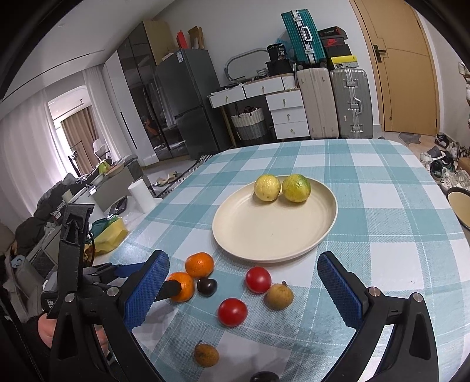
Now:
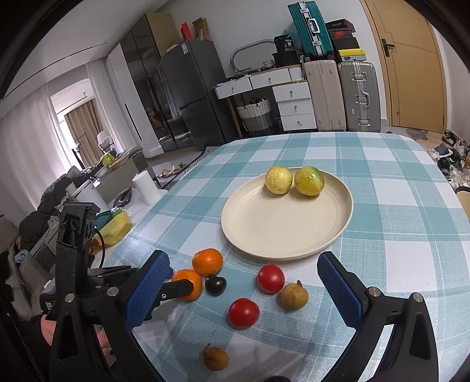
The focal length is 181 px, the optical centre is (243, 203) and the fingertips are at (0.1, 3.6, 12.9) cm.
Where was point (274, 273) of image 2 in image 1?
[261, 275]
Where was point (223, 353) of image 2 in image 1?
[214, 349]
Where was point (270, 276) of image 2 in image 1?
[257, 278]
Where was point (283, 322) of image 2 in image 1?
[270, 321]
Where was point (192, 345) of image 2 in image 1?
[185, 344]
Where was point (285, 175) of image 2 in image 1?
[273, 183]
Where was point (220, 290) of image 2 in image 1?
[211, 291]
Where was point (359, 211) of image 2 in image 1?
[344, 215]
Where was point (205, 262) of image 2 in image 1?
[197, 265]
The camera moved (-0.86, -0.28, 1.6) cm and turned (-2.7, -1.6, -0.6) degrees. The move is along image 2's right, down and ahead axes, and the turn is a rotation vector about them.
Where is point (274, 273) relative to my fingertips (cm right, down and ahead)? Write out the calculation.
In image 1: (261, 275)
Lens distortion: small
Corrected for the turn = (261, 275) rotated by (2.7, 1.6, 0.6) degrees = (265, 266)
Disparity in x = 265 - 274 = -9 px, too small to triangulate
Depth by eye ~ 18.1 cm
Right of the camera ~ 3.3 cm
Down from the camera ~ 7.5 cm
From the fingertips = (right, down, depth) - fingertips = (3.3, 7.5, 18.1) - (0.1, 3.6, 12.9) = (3.2, 3.9, 5.2) cm
Between the fingers? no
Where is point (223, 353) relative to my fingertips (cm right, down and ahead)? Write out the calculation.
In image 1: (214, 349)
Lens distortion: too large to triangulate
Depth by eye ~ 13.0 cm
Right of the camera ~ -1.9 cm
Down from the camera ~ 14.5 cm
From the fingertips = (right, down, depth) - fingertips = (-1.9, 14.5, 13.0) - (0.1, 3.6, 12.9) = (-2.0, 10.9, 0.1) cm
Between the fingers? no
